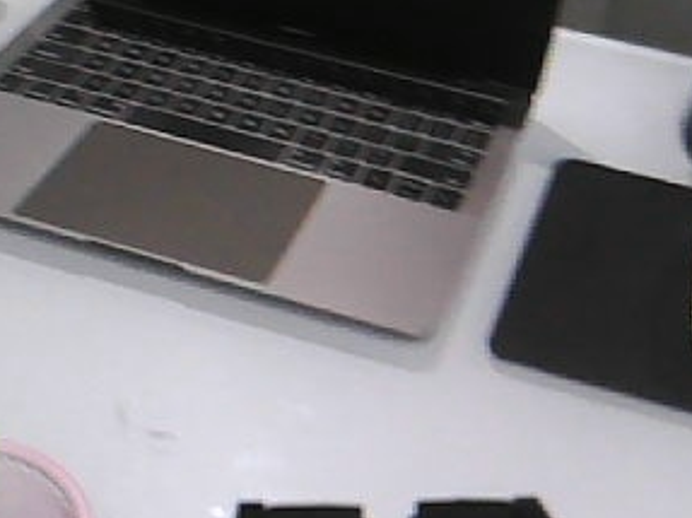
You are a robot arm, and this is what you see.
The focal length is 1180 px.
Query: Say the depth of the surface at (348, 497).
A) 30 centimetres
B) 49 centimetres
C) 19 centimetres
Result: B
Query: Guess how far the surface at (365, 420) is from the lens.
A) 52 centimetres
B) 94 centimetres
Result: A
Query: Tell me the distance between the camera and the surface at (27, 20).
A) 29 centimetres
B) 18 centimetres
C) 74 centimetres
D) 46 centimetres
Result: C
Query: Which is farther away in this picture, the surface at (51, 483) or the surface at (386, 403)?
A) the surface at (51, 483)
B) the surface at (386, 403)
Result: B
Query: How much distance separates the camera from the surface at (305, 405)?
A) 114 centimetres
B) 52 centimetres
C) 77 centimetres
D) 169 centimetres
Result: B
